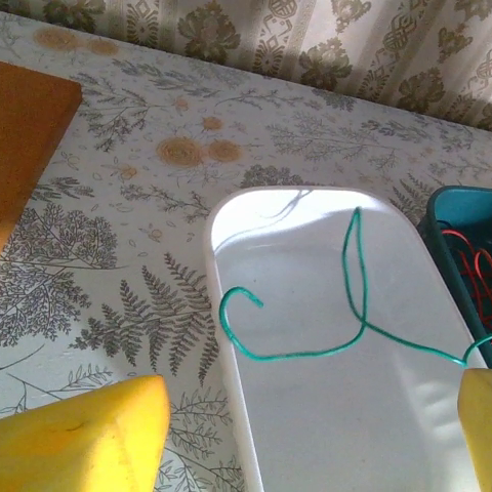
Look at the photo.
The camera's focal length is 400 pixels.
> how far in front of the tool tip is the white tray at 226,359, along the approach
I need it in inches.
about 3.7 inches
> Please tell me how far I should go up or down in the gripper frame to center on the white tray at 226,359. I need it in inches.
down: 2.9 inches
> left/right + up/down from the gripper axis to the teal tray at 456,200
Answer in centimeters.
right: 13.5 centimeters, down: 4.9 centimeters
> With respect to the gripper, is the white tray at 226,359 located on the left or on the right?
left
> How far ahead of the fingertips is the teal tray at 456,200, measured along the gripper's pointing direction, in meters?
about 0.278 meters
